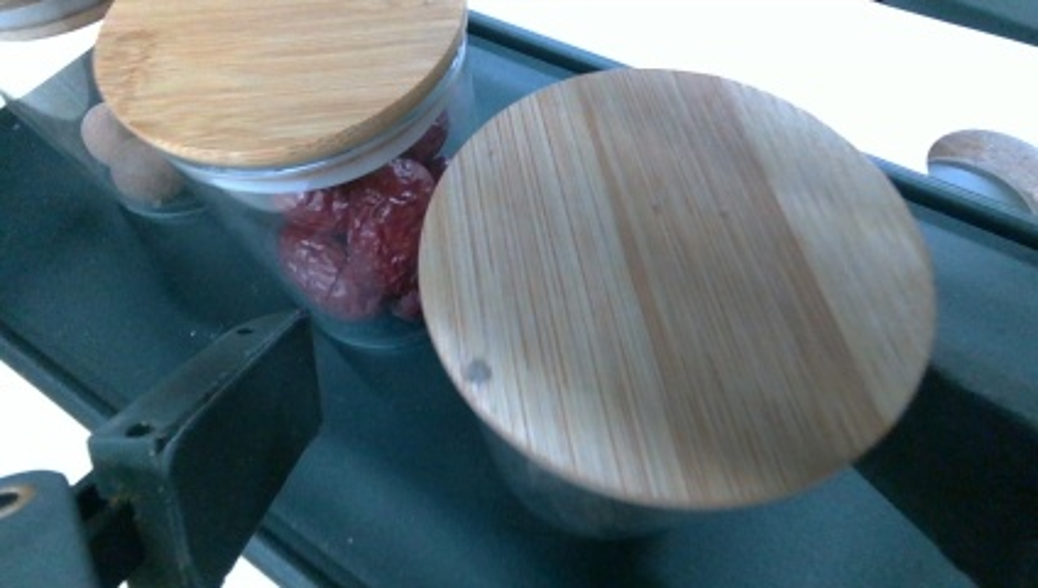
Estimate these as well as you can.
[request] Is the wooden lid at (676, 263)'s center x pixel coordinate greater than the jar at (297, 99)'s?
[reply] yes
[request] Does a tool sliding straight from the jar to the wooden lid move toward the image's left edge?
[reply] no
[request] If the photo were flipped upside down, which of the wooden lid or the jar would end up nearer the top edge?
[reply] the wooden lid
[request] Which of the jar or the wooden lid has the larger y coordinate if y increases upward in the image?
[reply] the jar
